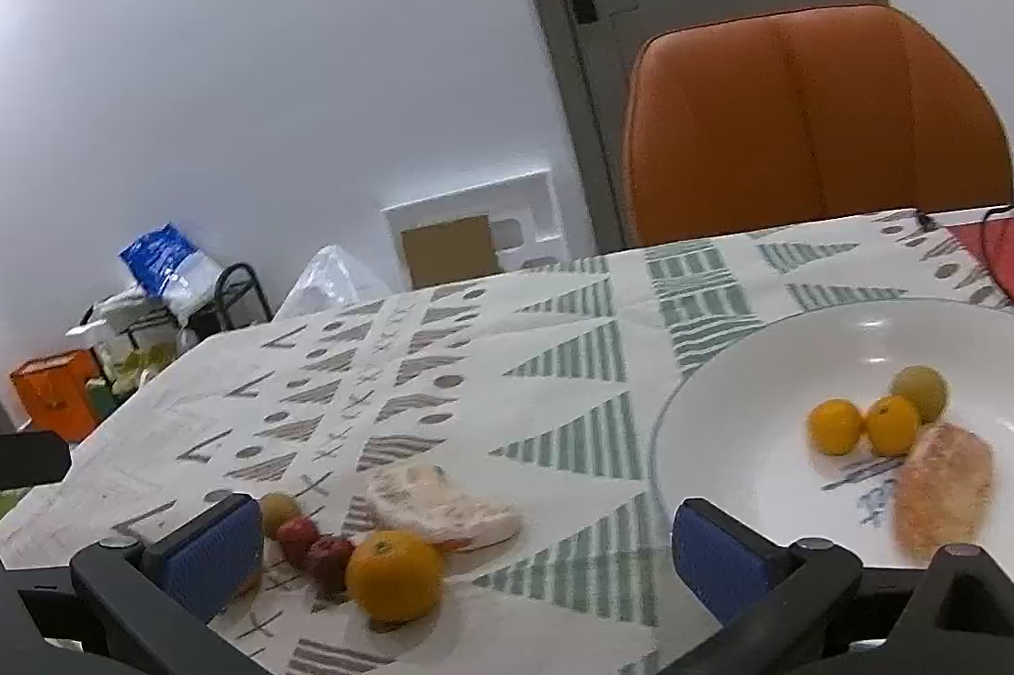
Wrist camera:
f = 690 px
**Question:** If every pixel's x is replaced by the image width minus x, which side of the yellow-green fruit at (922,384) does the small orange at (396,572) land on, left or right?
**Answer:** right

**Question:** Panning a tight window horizontally from the small orange at (396,572) toward the yellow-green fruit at (922,384): is that a pan to the right or left?
**Answer:** right

